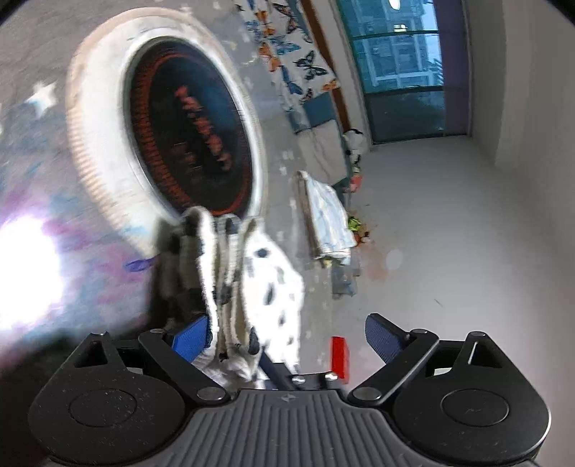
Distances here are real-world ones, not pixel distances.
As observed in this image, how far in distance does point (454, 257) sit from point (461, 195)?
77.5 cm

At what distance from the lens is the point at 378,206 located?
8.364 ft

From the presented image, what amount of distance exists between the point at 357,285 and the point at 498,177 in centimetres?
211.8

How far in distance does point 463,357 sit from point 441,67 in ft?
11.031

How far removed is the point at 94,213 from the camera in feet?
0.411

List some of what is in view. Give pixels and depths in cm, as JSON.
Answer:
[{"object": "round black hob", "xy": [191, 119], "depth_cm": 23.2}]

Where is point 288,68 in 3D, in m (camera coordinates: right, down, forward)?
(-0.009, -1.270, 1.533)

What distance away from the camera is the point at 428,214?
231.5cm

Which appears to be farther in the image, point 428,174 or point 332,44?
point 428,174

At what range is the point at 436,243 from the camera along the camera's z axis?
7.007 ft

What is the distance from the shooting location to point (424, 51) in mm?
2007

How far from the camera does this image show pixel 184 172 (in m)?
0.220

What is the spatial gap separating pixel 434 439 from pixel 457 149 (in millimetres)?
3572

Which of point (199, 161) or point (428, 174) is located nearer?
point (199, 161)

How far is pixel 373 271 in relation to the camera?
2181mm

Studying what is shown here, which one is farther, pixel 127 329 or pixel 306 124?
pixel 306 124

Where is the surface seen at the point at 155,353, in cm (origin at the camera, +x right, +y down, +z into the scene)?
(-4.4, 3.3, 7.6)

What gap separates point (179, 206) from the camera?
0.209 metres
